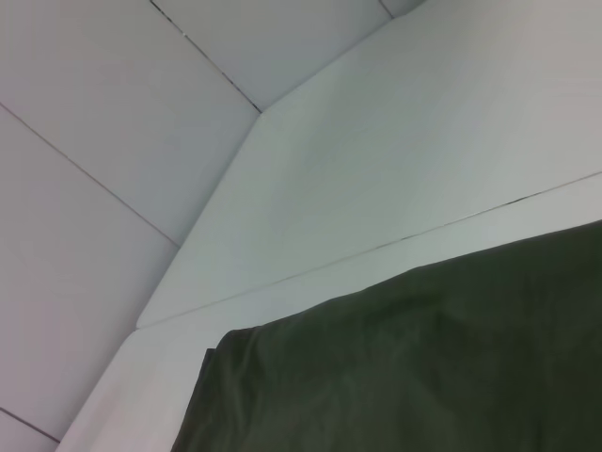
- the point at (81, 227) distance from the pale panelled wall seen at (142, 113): 252 mm.
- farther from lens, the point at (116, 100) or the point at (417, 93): The point at (116, 100).
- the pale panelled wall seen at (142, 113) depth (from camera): 1091 mm.
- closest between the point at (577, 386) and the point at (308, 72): The point at (577, 386).
